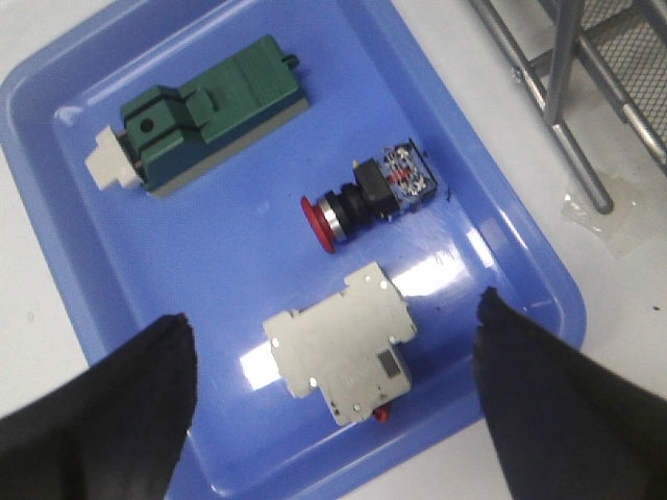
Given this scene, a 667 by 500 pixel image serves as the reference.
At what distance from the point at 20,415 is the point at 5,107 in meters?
0.342

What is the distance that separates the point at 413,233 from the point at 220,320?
133mm

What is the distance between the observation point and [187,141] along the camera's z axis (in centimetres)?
30.0

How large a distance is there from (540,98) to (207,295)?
0.764ft

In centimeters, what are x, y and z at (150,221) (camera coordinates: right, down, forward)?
(-12.3, -0.4, 34.4)

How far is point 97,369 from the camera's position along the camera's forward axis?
86 mm

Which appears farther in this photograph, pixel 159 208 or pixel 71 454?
pixel 159 208

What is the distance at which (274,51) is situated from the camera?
1.039 ft

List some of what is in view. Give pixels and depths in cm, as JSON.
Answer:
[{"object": "button", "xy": [370, 199], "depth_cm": 29.0}, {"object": "green block", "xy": [210, 109], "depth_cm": 31.4}, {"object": "white-grey block", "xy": [339, 355], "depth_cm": 27.2}, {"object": "blue tray", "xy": [63, 146], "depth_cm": 36.4}]

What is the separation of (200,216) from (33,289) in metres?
0.130

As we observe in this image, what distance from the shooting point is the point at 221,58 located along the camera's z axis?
1.165ft

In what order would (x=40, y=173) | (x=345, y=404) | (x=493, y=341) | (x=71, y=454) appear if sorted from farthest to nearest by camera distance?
(x=40, y=173), (x=345, y=404), (x=493, y=341), (x=71, y=454)

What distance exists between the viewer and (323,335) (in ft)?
0.902

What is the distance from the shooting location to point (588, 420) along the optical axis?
0.073 metres

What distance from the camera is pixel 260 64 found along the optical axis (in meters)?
0.316

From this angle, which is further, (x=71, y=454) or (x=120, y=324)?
(x=120, y=324)

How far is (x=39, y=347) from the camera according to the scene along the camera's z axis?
34.7cm

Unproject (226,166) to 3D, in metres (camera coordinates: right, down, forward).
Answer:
(-0.072, -0.040, 0.340)
